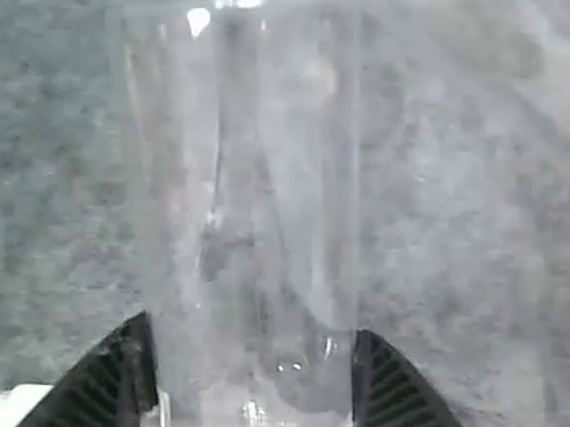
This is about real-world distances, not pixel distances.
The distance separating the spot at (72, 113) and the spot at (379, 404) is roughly 89 mm.
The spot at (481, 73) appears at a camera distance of 138 mm.
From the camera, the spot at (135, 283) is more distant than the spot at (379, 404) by 39 mm.
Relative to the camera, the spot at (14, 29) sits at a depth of 130 mm.
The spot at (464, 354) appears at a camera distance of 157 mm.
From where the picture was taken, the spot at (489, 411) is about 162 mm away.
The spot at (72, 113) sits 135 mm from the camera.
